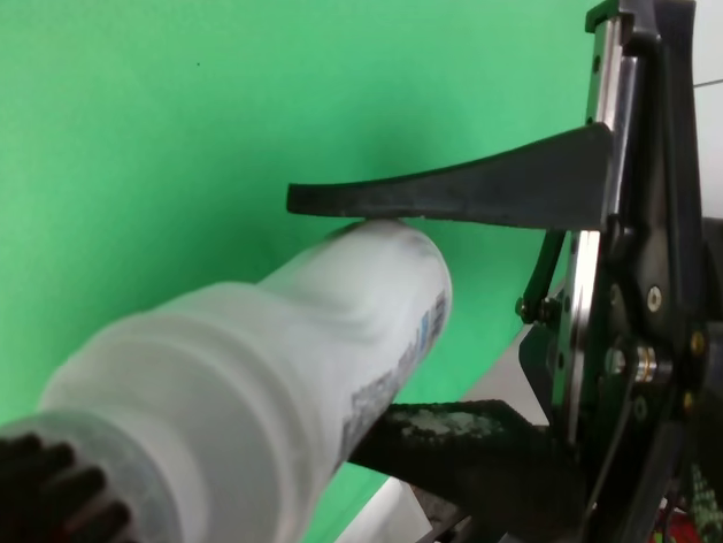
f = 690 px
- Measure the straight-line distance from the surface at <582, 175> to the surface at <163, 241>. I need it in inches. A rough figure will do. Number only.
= 9
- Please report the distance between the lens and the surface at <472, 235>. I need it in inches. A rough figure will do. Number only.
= 19
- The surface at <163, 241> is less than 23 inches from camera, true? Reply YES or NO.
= YES
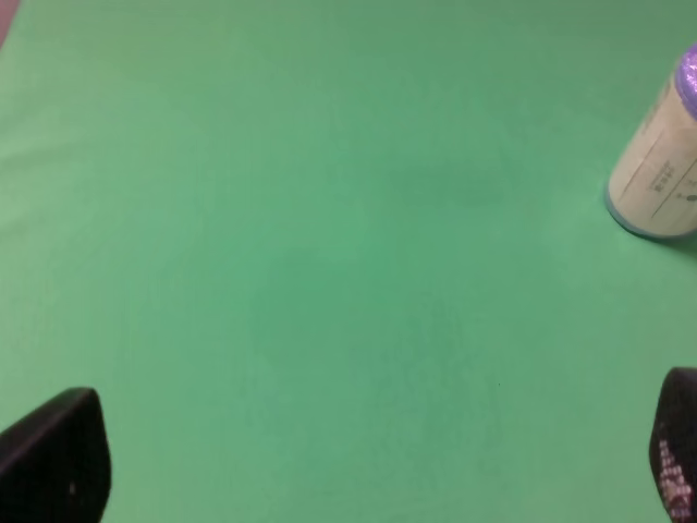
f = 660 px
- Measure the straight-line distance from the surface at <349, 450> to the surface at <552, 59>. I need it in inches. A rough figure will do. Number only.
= 13
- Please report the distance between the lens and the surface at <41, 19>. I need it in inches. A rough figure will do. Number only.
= 20
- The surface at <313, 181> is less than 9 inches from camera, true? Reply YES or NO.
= NO
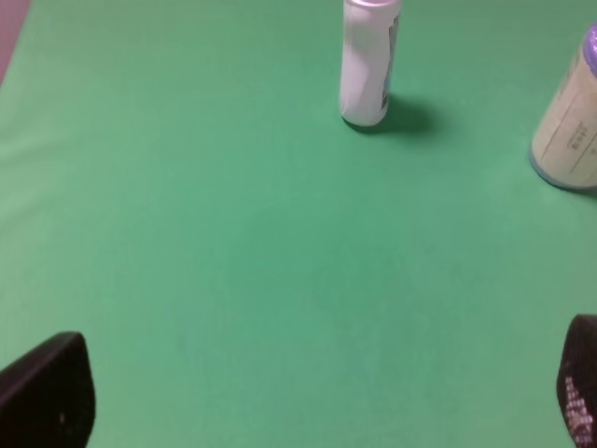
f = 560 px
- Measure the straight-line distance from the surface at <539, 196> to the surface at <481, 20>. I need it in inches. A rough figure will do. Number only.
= 8
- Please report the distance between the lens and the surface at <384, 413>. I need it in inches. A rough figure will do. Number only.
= 13
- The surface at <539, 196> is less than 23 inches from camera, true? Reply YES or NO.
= YES
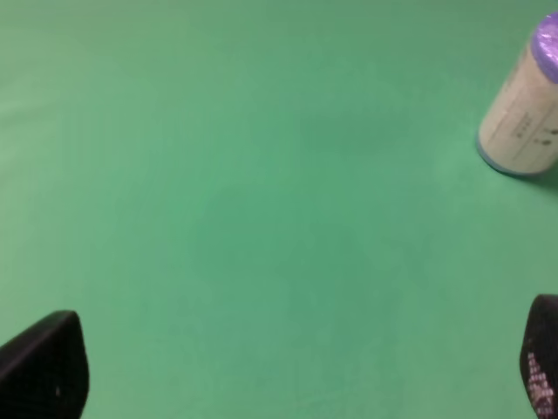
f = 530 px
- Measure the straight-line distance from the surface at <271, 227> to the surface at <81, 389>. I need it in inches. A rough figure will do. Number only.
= 12
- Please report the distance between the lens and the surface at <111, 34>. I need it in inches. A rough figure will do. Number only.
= 19
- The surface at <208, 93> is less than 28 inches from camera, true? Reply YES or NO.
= YES
